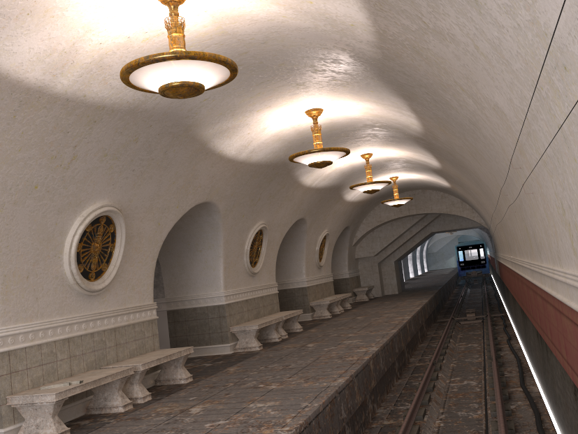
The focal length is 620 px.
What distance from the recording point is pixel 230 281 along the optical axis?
12.7 m

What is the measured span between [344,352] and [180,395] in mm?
3165

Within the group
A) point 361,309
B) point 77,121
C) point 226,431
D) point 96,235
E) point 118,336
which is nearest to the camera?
point 226,431

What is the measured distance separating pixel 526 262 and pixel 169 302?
7.40 metres

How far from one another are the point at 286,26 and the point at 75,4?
81.3 inches

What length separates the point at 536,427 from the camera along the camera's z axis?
27.1 feet

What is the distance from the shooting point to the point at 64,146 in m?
6.98

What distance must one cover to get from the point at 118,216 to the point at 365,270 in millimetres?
18361

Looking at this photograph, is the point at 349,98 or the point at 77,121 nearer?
the point at 77,121

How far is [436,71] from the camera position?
5.59 meters

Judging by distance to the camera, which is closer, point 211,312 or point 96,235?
point 96,235

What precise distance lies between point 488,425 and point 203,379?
166 inches

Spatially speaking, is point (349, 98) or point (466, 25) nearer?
point (466, 25)

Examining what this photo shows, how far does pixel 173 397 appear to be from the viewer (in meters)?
8.23

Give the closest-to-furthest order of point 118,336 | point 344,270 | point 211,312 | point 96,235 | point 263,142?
point 96,235, point 118,336, point 263,142, point 211,312, point 344,270

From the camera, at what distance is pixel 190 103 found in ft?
26.6

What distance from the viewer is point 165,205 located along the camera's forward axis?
9.70m

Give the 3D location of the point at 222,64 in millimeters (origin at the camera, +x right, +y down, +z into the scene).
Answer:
(-554, -1275, 5213)

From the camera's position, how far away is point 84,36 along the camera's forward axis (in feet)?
19.0

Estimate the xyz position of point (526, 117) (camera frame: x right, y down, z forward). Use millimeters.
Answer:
(1441, -606, 3703)

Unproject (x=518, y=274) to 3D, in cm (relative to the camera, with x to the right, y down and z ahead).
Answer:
(394, 98, 1046)

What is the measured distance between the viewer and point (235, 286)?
1298 centimetres

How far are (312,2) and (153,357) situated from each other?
17.7 feet
